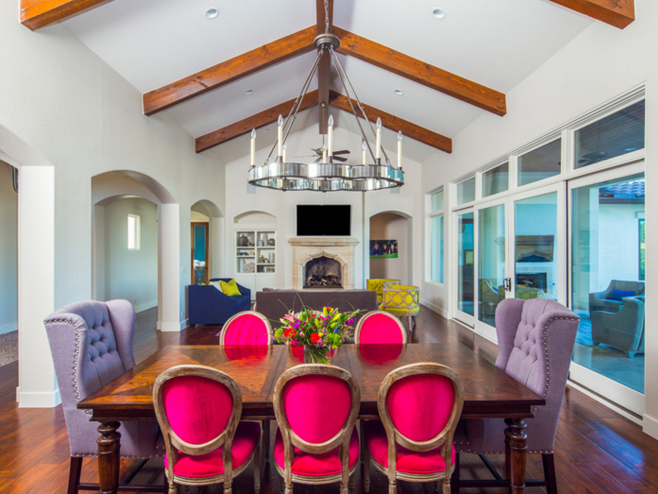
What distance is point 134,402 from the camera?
176 centimetres

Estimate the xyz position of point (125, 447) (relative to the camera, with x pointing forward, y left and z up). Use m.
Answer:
(2.02, 1.04, -1.02)

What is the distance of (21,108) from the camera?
122 inches

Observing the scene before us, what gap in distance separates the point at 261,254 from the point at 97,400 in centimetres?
812

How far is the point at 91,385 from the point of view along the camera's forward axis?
82.7 inches

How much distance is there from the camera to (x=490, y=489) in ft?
7.44

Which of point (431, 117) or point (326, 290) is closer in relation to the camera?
point (326, 290)

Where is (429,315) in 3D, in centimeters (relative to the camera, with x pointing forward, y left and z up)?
(797, -204, -138)

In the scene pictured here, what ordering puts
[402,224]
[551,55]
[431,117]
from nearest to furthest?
1. [551,55]
2. [431,117]
3. [402,224]

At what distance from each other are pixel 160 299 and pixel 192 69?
369 centimetres

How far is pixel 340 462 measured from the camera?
1.75 m

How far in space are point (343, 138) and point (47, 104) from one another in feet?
22.4

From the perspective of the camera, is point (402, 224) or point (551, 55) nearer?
point (551, 55)

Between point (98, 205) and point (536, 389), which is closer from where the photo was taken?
point (536, 389)

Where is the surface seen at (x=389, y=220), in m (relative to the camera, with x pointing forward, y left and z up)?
(11.10, -1.70, 0.76)

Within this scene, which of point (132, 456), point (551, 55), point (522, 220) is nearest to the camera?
point (132, 456)

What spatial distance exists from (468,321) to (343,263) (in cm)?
325

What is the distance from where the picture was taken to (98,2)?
10.5ft

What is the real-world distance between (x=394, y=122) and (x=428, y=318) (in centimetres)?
379

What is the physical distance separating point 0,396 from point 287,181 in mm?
3333

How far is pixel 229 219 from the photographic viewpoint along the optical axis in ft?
31.4

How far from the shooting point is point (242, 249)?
9.76 metres

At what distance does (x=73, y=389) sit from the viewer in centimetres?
202
